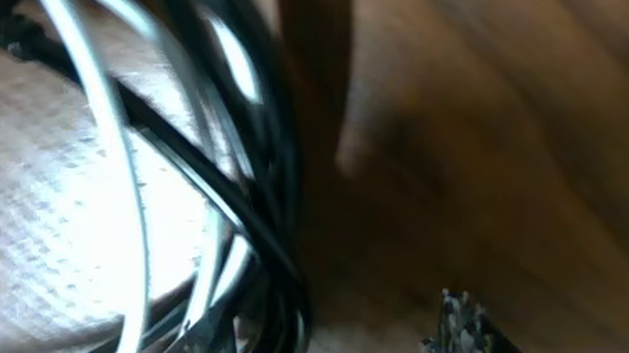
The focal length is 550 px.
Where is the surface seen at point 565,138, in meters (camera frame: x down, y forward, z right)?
(-0.006, 0.085, 0.039)

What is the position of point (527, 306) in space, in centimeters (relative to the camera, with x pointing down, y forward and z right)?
(2.3, 9.4, 3.7)

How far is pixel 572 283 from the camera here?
3.62 inches

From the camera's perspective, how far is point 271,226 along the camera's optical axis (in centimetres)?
8.9

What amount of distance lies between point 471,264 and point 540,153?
0.022 metres

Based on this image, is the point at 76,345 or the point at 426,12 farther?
the point at 76,345

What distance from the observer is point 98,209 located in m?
0.099

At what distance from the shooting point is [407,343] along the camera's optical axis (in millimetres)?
99

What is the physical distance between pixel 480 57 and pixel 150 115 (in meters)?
0.052

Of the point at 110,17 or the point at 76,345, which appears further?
the point at 76,345

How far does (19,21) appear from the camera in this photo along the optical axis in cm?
8.5

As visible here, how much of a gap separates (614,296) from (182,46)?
0.082 meters

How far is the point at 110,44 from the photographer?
0.088 meters

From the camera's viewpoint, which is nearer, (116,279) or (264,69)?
(264,69)

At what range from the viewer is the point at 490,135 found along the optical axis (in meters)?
0.086

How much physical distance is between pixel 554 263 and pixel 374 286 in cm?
3.1

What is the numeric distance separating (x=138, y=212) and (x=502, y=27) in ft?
0.213

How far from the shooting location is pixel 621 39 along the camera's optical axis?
0.079 metres

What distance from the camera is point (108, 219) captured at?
9.9 centimetres

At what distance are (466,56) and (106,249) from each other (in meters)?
0.072

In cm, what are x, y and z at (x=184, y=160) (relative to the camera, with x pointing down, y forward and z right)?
(-0.3, 8.7, -2.1)
